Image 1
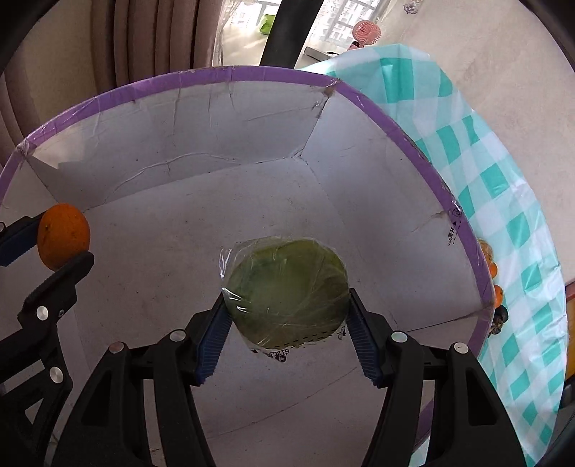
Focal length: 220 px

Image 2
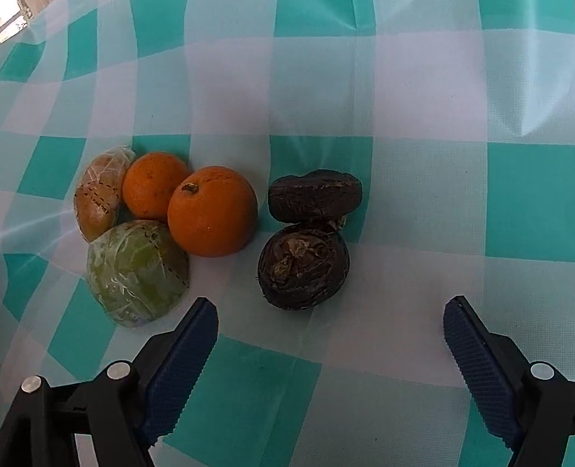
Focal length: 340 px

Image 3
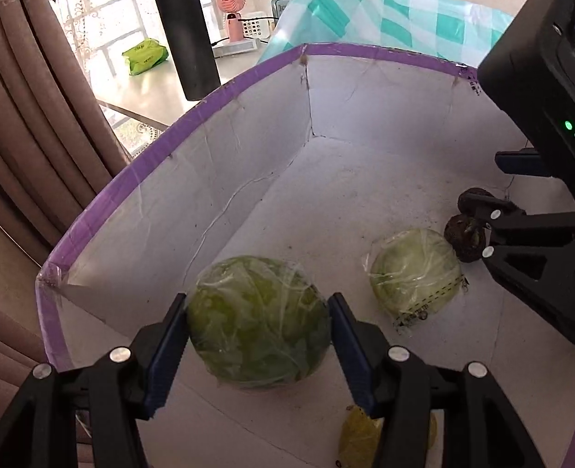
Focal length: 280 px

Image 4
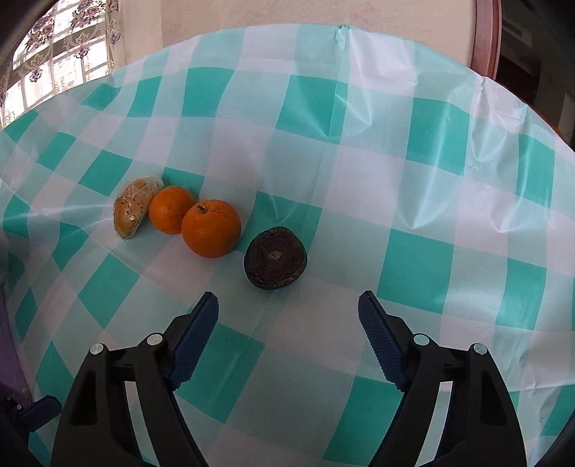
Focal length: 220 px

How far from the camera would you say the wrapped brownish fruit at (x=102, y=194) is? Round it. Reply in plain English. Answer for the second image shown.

The wrapped brownish fruit at (x=102, y=194) lies at roughly 7 inches from the camera.

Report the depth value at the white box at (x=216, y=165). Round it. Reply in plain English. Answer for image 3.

The camera sees the white box at (x=216, y=165) at a depth of 8 inches.

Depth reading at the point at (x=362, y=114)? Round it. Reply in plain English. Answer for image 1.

Relative to the camera, the point at (x=362, y=114) sits at a depth of 7 inches.

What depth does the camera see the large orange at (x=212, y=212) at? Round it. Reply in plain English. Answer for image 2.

The distance from the camera to the large orange at (x=212, y=212) is 6 inches.

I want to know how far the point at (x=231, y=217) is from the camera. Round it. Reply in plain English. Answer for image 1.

In camera coordinates, the point at (x=231, y=217) has a depth of 8 inches.

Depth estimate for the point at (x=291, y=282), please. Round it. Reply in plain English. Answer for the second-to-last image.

The range from the camera to the point at (x=291, y=282) is 4 inches.

